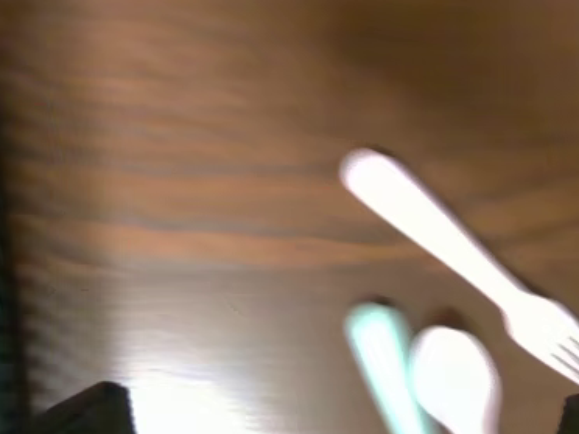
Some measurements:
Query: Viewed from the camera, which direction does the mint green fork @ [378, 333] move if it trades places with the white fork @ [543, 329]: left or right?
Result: right
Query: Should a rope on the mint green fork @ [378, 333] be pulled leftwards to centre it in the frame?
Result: yes
